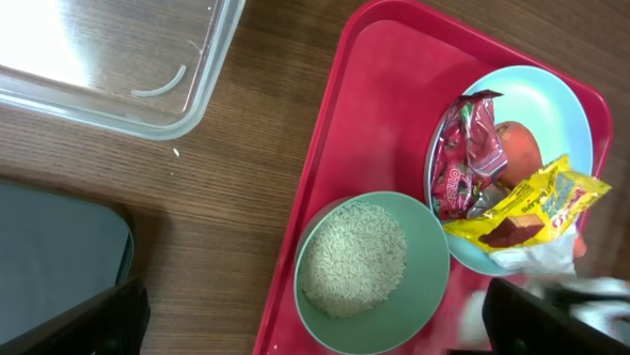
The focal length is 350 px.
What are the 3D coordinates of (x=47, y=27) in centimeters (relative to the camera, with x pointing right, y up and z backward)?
(-16.1, 9.0, -20.7)

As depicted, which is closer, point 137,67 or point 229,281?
point 137,67

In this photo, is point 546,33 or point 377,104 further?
point 546,33

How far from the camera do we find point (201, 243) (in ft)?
0.828

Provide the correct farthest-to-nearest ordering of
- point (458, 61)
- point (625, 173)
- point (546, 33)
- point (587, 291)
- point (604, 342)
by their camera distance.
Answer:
1. point (625, 173)
2. point (546, 33)
3. point (458, 61)
4. point (587, 291)
5. point (604, 342)

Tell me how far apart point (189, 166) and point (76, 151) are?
69 mm

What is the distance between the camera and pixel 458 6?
0.288 meters

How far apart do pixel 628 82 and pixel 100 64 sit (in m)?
0.492

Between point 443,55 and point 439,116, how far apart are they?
5.1cm

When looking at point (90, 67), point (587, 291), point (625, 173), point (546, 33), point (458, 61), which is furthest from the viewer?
point (625, 173)

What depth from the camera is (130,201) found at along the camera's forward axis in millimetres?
235

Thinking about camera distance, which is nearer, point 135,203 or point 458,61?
point 135,203

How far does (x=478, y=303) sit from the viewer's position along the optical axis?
0.328 metres

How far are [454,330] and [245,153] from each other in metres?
0.259

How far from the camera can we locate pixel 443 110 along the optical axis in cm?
29.5

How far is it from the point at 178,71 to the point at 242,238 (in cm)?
12.6

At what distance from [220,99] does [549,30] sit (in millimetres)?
310

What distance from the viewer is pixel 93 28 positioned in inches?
8.42

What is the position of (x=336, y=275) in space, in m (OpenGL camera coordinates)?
(0.017, -0.076, -0.270)

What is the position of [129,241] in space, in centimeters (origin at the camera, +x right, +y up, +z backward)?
(-12.5, -4.3, -23.5)

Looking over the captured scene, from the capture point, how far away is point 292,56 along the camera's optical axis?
0.832 feet

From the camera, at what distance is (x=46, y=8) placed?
20.6cm

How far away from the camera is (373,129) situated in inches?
10.95
